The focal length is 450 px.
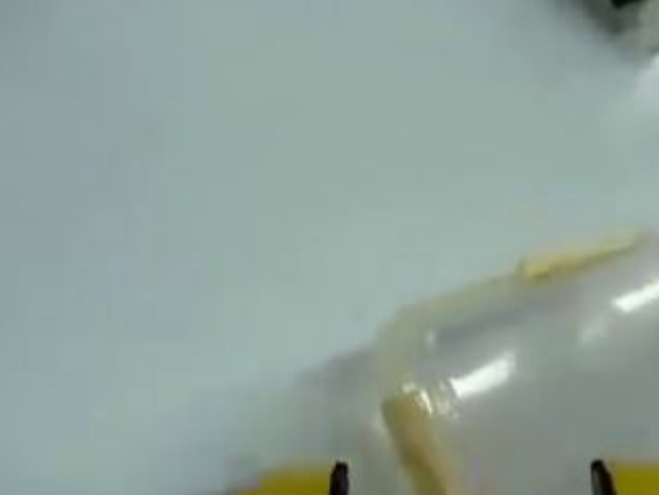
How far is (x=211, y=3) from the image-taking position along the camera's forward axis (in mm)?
278

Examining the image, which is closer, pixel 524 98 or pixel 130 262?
pixel 130 262

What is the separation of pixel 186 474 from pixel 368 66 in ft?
0.835

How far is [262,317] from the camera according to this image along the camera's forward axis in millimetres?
194

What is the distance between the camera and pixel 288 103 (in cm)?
25.2

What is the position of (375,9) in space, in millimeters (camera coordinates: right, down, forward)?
(24, -184, 318)

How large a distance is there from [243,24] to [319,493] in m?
0.278

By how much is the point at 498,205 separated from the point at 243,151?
15.0cm

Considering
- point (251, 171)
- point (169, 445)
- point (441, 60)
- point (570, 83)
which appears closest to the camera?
point (169, 445)

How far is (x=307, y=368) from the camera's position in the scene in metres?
0.187

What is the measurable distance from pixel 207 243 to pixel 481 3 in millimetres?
344

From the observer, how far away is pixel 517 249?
24.2 cm

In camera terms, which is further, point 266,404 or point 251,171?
point 251,171

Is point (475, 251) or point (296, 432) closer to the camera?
point (296, 432)

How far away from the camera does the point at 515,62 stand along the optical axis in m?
0.335

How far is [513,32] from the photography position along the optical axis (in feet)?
1.179

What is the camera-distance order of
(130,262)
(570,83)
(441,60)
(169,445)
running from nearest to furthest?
(169,445)
(130,262)
(441,60)
(570,83)

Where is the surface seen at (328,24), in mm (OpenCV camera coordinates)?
(-10, -156, 295)

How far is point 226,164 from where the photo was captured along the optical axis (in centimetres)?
22.4

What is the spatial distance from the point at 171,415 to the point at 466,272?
0.525 ft

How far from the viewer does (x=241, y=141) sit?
0.233m

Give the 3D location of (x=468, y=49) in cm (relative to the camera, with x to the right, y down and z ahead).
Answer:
(10.2, -16.0, 32.4)

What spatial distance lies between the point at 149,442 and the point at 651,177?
1.356 feet
